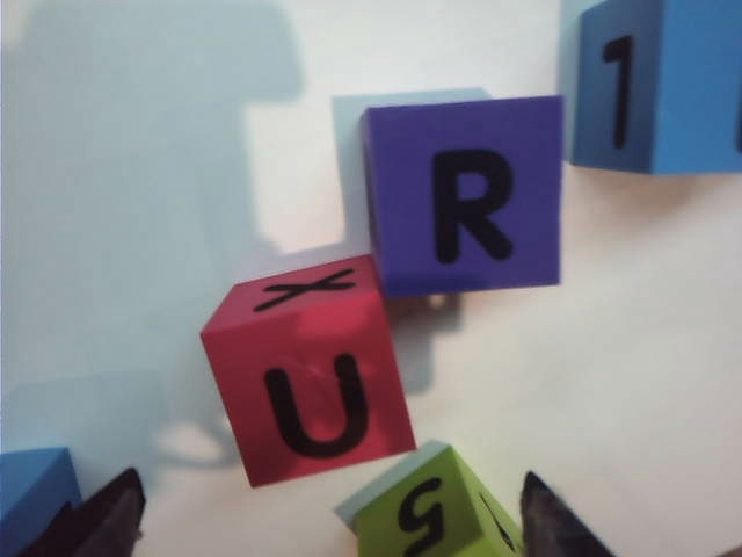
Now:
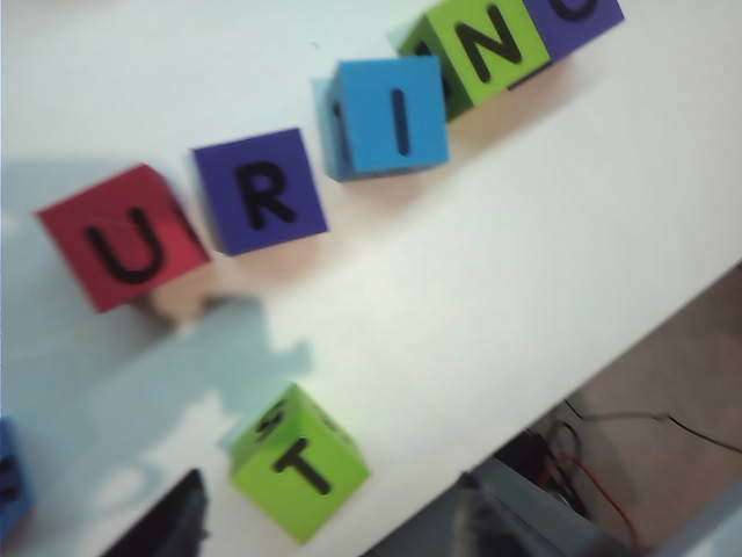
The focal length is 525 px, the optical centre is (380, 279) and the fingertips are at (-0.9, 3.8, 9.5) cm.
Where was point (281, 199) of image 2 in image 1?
[494, 217]
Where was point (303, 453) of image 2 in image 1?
out of view
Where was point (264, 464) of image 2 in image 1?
out of view
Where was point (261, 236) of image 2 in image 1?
[447, 275]
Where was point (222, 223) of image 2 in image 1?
[385, 243]
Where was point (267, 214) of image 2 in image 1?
[465, 239]
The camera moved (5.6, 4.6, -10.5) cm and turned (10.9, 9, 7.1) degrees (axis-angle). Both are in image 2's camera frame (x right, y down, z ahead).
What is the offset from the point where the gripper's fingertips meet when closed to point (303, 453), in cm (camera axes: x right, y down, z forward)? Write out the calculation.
Same point in image 1: out of view, so can't triangulate
Depth ≈ 26.0 cm
Right of the camera = (x − centre x) × depth / focal length = (303 − 380) × 26.0 / 525 = -3.8 cm
Down from the camera = (y − centre y) × depth / focal length = (453 − 279) × 26.0 / 525 = 8.6 cm
From the fingertips = (right, down, depth) − fingertips = (-3.8, 8.6, 26.0) − (-0.9, 3.8, 9.5) = (-2.9, 4.8, 16.5) cm
Is that point where the fingertips would close? no
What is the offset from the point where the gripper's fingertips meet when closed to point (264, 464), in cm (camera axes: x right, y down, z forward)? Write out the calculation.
Same point in image 1: out of view, so can't triangulate
Depth ≈ 25.6 cm
Right of the camera = (x − centre x) × depth / focal length = (264 − 380) × 25.6 / 525 = -5.7 cm
Down from the camera = (y − centre y) × depth / focal length = (464 − 279) × 25.6 / 525 = 9.0 cm
From the fingertips = (right, down, depth) − fingertips = (-5.7, 9.0, 25.6) − (-0.9, 3.8, 9.5) = (-4.8, 5.2, 16.1) cm
Is that point where the fingertips would close? no
